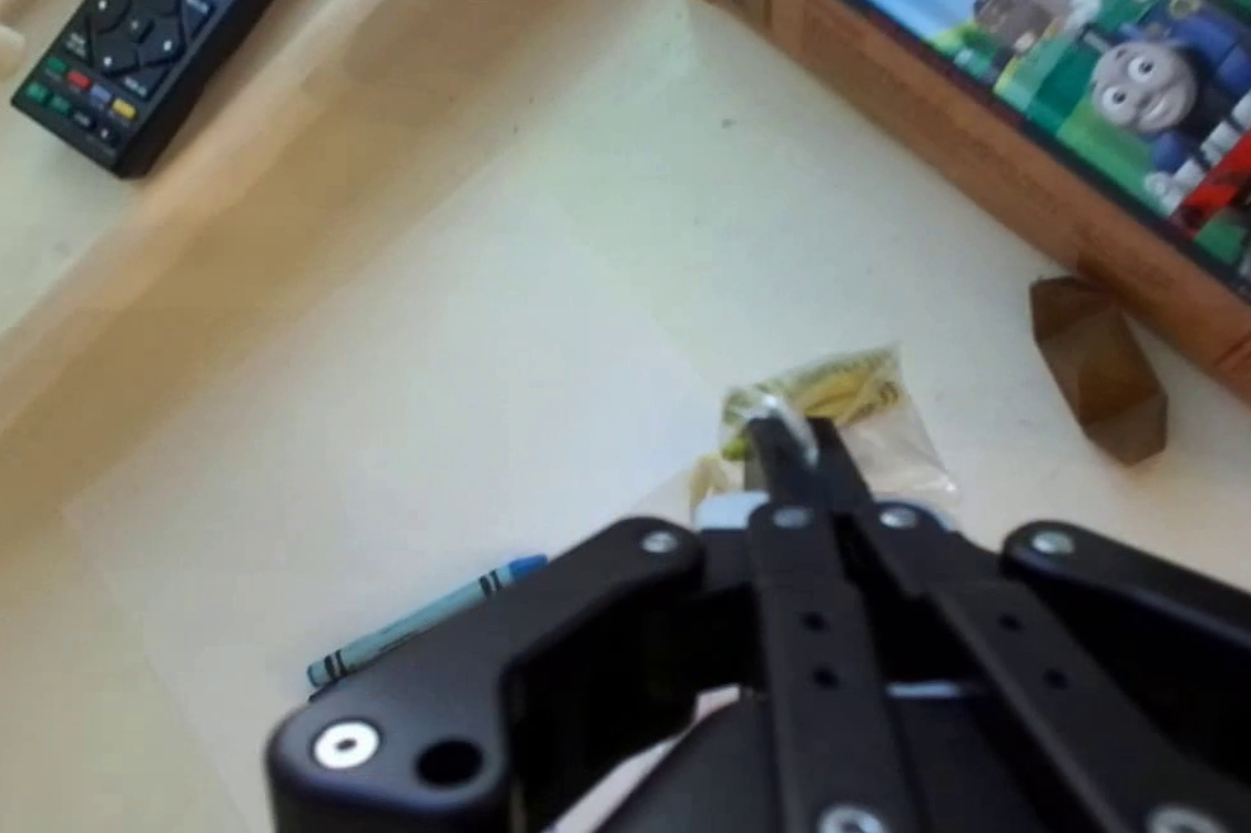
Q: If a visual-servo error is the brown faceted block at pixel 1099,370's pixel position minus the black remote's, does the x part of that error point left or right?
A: right
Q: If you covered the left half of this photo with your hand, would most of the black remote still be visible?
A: no
